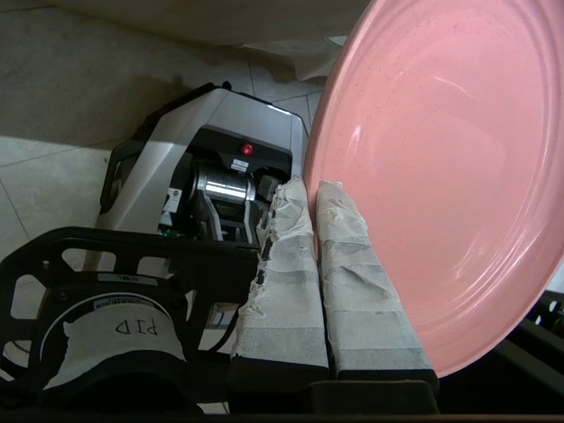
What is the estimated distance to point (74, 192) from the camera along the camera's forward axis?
104.1 centimetres

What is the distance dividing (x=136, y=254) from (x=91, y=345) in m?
0.076

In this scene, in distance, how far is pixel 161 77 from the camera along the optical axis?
103.8 cm

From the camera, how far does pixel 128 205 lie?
0.867 metres

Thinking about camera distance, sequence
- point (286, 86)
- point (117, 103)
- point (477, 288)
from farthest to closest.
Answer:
1. point (286, 86)
2. point (117, 103)
3. point (477, 288)

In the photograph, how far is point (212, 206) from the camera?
922 millimetres

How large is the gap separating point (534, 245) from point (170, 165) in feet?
2.581

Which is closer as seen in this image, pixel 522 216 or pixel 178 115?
pixel 522 216

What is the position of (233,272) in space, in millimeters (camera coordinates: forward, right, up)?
(310, -39, -50)

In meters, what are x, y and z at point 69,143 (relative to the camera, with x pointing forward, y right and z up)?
(0.993, -0.557, 0.178)

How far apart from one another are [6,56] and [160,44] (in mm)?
353

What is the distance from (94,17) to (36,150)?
360 millimetres

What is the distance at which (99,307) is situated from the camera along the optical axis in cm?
24.0

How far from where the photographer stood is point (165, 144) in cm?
85.9

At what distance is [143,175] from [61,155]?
30.5 cm

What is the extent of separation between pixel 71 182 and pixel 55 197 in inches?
2.28

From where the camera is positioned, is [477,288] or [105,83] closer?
[477,288]

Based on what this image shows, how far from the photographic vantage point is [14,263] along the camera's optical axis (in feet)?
0.816

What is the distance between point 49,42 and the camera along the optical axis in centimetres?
90.5

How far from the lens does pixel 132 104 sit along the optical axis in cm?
103.0

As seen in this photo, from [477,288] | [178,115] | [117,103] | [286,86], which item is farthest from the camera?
[286,86]

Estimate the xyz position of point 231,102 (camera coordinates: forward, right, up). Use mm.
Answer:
(901, -118, 256)

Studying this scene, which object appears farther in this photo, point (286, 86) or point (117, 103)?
point (286, 86)
